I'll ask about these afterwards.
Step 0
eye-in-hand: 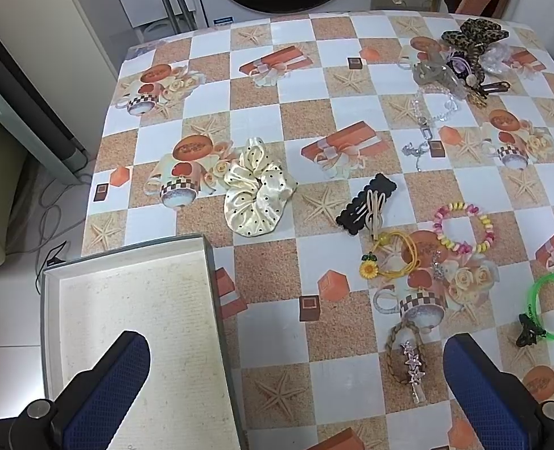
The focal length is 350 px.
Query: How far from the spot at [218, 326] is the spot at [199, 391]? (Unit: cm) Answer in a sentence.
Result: The distance of the spot at [199, 391] from the spot at [218, 326] is about 7.2 cm.
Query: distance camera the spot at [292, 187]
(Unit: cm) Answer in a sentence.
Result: The camera sees the spot at [292, 187] at a depth of 36.0 cm.
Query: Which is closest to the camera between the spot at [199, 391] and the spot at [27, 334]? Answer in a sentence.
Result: Looking at the spot at [199, 391] and the spot at [27, 334], the camera sits closer to the spot at [199, 391].
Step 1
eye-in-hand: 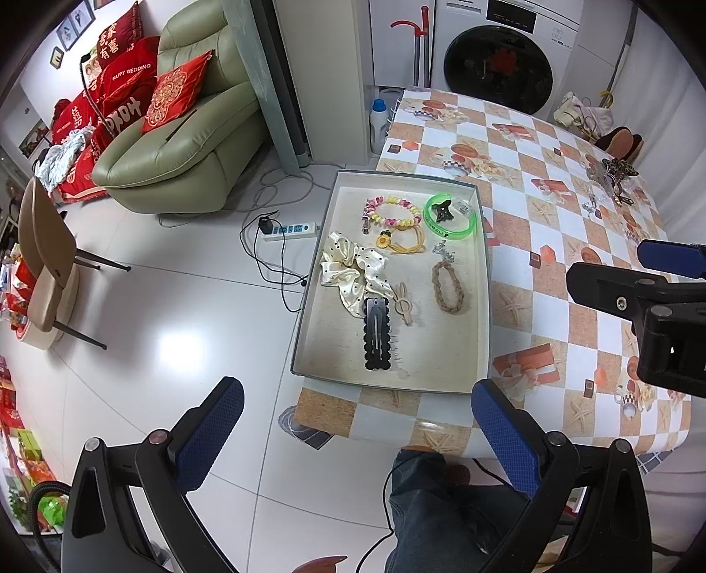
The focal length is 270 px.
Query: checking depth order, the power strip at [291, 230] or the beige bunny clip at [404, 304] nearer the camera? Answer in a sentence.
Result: In this photo, of the power strip at [291, 230] and the beige bunny clip at [404, 304], the one closer to the camera is the beige bunny clip.
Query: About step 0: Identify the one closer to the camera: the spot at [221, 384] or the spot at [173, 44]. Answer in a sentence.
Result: When the spot at [221, 384] and the spot at [173, 44] are compared by distance to the camera, the closer is the spot at [221, 384].
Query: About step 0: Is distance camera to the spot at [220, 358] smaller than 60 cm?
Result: Yes
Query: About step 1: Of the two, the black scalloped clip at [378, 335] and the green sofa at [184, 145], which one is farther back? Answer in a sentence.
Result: Looking at the black scalloped clip at [378, 335] and the green sofa at [184, 145], the one further back is the green sofa.
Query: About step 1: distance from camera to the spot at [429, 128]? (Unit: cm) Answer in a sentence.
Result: From where the picture was taken, the spot at [429, 128] is about 45.1 cm away.
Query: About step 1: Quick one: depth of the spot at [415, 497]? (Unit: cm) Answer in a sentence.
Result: The distance between the lens and the spot at [415, 497] is 36.6 cm.
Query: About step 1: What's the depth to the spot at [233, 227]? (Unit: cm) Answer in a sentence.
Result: Seen from the camera, the spot at [233, 227] lies at a depth of 109.7 cm.
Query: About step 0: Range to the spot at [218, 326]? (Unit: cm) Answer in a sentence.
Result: The spot at [218, 326] has a depth from the camera of 31.1 cm.
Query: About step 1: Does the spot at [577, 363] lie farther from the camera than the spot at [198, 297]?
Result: No
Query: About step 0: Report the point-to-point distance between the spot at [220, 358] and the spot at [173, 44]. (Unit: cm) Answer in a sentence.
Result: The 3D distance between the spot at [220, 358] and the spot at [173, 44] comes to 49.9 cm.
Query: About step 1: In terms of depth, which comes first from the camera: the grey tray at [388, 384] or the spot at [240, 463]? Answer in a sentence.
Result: Comparing the grey tray at [388, 384] with the spot at [240, 463], the nearer to the camera is the grey tray at [388, 384].
